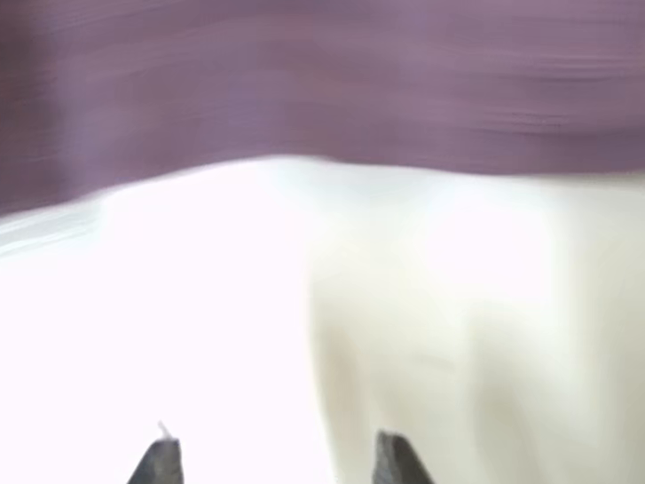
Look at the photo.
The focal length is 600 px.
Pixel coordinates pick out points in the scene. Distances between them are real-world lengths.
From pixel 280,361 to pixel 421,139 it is 7 centimeters.
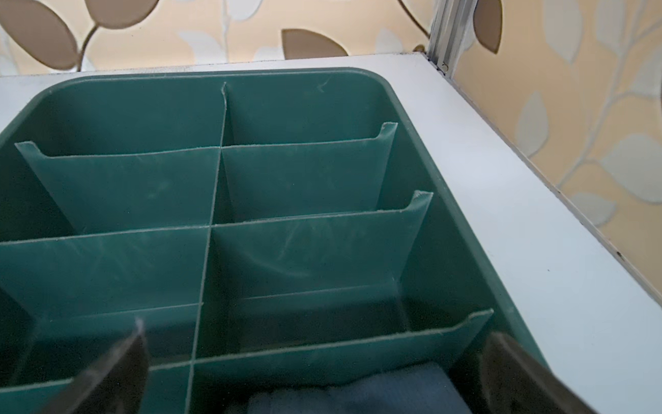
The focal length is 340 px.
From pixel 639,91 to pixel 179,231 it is 36 centimeters.
